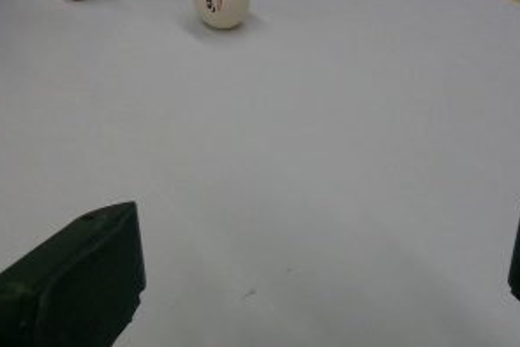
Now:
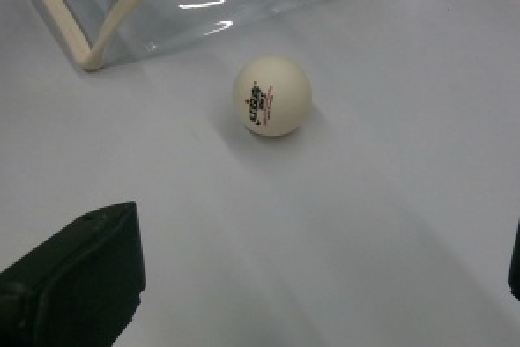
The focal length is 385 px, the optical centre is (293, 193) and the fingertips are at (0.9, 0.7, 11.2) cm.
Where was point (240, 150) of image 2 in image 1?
[202, 45]
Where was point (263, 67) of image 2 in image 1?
out of view
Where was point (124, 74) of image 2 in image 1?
[103, 1]
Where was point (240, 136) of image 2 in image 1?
[200, 31]
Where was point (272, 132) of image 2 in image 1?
[225, 24]
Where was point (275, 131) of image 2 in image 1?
[227, 21]
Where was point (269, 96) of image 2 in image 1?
out of view
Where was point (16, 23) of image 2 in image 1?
out of view
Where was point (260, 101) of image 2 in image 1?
out of view
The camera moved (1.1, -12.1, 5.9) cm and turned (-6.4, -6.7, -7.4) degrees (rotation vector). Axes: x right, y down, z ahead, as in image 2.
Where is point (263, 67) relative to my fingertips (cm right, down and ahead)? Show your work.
Same point in image 1: out of view, so can't triangulate
Depth by eye ~ 18.0 cm
Right of the camera = (x - centre x) * depth / focal length = (263 - 293) * 18.0 / 385 = -1.4 cm
Down from the camera = (y - centre y) * depth / focal length = (67 - 193) * 18.0 / 385 = -5.9 cm
From the fingertips = (right, down, depth) - fingertips = (-1.4, -5.9, 18.0) - (0.9, 0.7, 11.2) = (-2.3, -6.6, 6.8) cm
Between the fingers? no
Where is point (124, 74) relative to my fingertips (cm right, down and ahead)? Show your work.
Same point in image 1: (103, 1)
Lens distortion: small
With the camera's turn undone = (103, 1) rotated by (6.4, 6.7, 7.4) degrees = (175, -66)
Disparity in y = -66 - 74 = -140 px
Pixels from centre = -66 - 193 = -259 px
Depth = (focal length * move down - pixels from centre * move ahead) / disparity = (385 * (-12.1) - (-259) * 5.9) / (-140) = (-4658.5 - (-1528.1)) / (-140) = -3130.4 / (-140) = 22.4 cm
Right of the camera = (x - centre x) * depth / focal length = (124 - 293) * 22.4 / 385 = -9.8 cm
Down from the camera = (y - centre y) * depth / focal length = (74 - 193) * 22.4 / 385 = -6.9 cm
From the fingertips = (right, down, depth) - fingertips = (-9.8, -6.9, 22.4) - (0.9, 0.7, 11.2) = (-10.7, -7.6, 11.2) cm
Between the fingers? no
